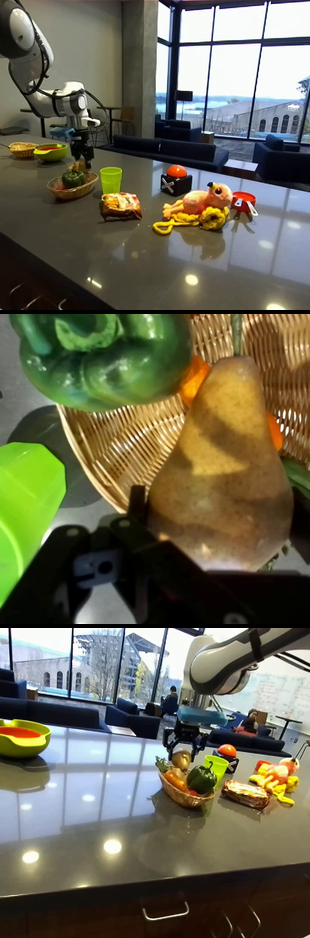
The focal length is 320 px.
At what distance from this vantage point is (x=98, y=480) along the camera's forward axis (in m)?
0.212

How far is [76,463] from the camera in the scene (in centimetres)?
27.5

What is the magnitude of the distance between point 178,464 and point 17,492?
109mm

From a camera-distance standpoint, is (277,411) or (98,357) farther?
(277,411)

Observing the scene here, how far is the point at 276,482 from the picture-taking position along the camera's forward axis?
135 millimetres

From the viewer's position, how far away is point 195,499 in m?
0.132

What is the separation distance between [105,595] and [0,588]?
0.145m

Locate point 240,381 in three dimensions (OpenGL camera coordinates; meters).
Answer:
(0.037, 0.038, -0.136)

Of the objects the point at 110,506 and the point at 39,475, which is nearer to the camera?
the point at 39,475

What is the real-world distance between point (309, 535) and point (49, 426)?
21.1 cm

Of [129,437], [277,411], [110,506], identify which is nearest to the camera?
[277,411]

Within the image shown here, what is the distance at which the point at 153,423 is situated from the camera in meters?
0.254

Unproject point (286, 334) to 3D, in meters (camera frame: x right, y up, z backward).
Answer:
(0.084, 0.086, -0.202)

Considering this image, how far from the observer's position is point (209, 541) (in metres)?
0.131

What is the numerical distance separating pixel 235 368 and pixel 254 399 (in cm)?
1.6

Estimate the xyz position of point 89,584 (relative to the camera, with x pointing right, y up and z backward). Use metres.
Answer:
(-0.024, -0.042, -0.115)

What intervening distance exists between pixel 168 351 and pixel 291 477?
10.7cm

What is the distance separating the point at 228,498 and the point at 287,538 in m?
0.041

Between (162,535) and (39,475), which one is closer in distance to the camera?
(162,535)

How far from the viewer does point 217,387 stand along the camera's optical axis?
13.9 cm

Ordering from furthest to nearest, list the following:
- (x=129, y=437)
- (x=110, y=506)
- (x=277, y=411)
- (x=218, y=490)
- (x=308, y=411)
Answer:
(x=110, y=506) → (x=129, y=437) → (x=277, y=411) → (x=308, y=411) → (x=218, y=490)

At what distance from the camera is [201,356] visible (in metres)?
0.230

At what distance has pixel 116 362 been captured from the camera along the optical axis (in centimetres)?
13.0
